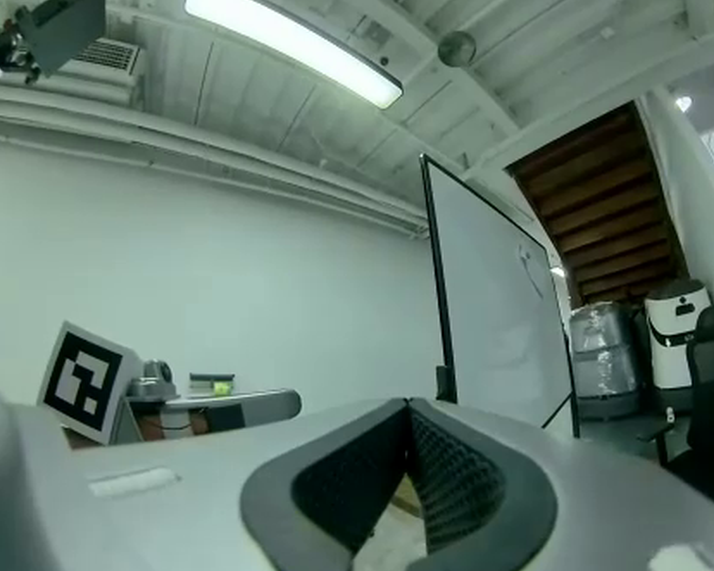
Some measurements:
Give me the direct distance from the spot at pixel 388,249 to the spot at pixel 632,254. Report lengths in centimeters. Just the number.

279.6

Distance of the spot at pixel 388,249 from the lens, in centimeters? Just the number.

294.6

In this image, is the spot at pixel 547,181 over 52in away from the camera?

yes

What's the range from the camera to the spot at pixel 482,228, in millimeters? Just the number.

791

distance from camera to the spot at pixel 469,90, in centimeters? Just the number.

132.4

